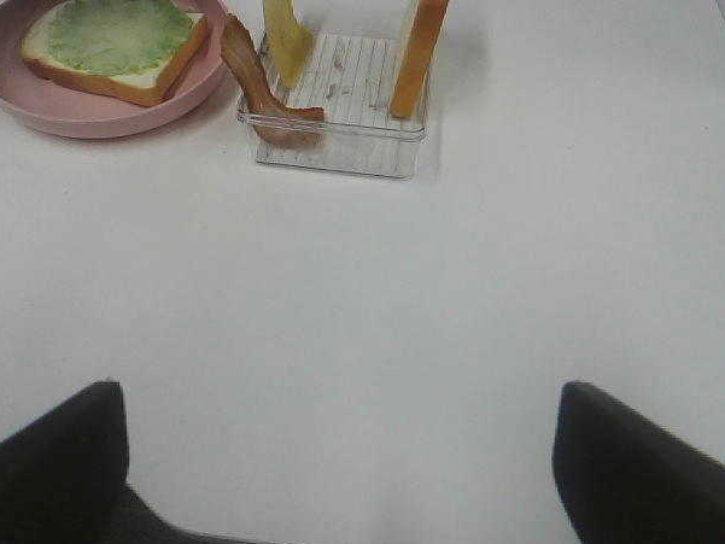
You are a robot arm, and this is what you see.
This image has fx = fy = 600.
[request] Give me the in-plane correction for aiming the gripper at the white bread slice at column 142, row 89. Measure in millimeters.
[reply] 143 mm to the left / 35 mm up.
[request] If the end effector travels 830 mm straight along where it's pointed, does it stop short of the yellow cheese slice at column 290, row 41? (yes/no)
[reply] No.
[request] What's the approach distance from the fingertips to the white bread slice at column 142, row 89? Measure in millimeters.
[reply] 376 mm.
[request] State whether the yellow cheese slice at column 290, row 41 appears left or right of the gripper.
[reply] Left.
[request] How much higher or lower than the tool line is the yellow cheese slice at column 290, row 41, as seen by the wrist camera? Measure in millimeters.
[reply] 69 mm up.
